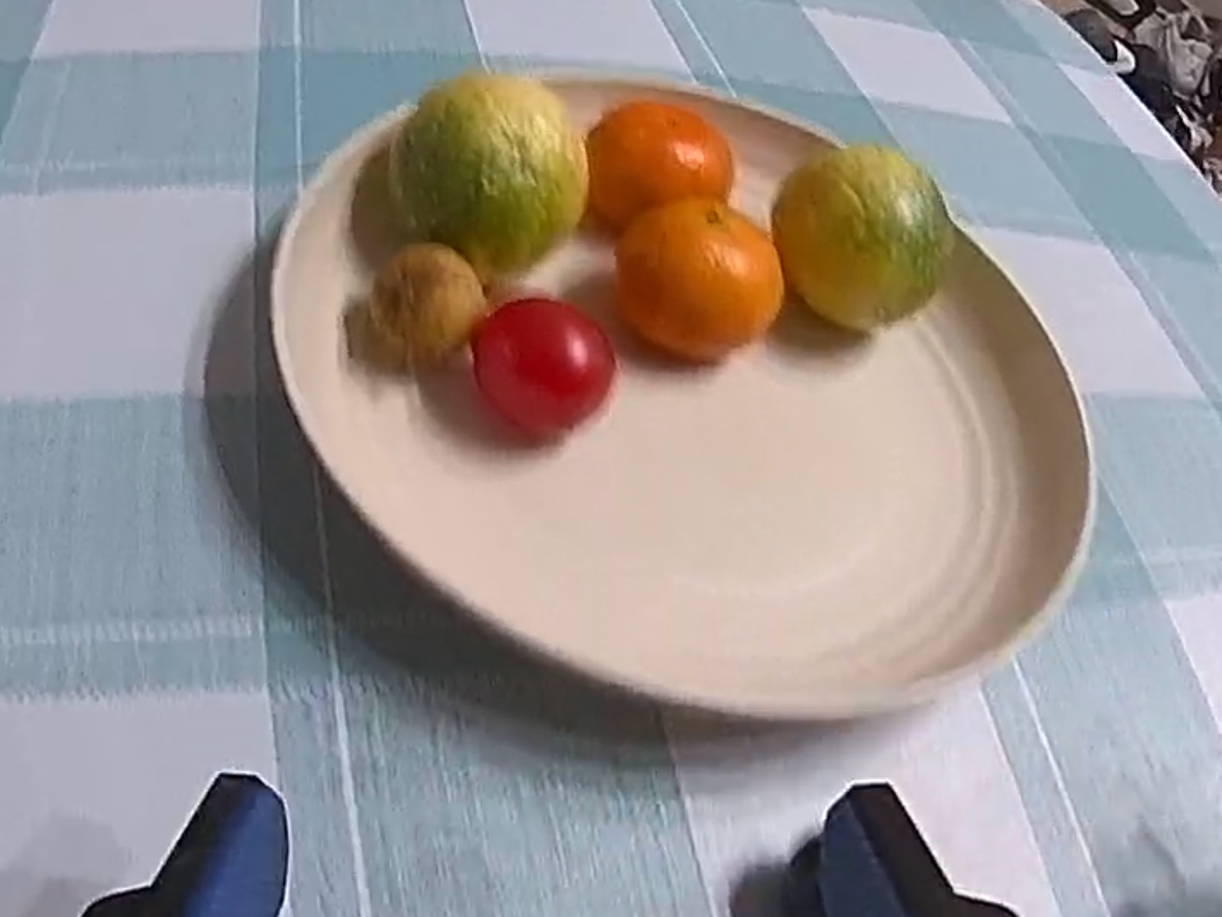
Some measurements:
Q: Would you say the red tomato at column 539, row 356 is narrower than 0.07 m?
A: Yes.
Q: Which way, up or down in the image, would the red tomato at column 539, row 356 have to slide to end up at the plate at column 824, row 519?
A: Down.
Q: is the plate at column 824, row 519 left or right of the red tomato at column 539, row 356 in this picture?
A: Right.
